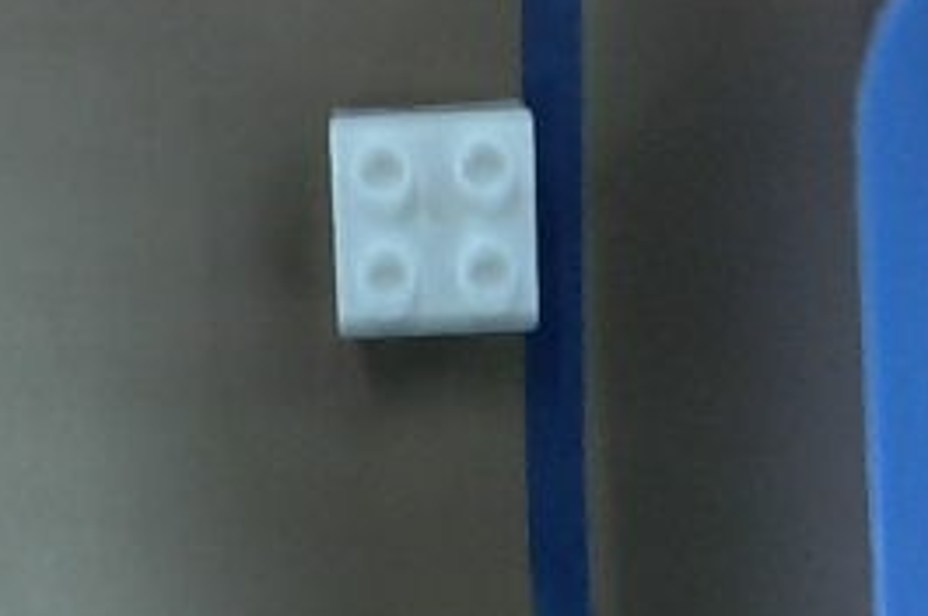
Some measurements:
[request] Please check if the white block near x=428, y=180's width goes beyond 1.4 cm.
A) Yes
B) No
[reply] A
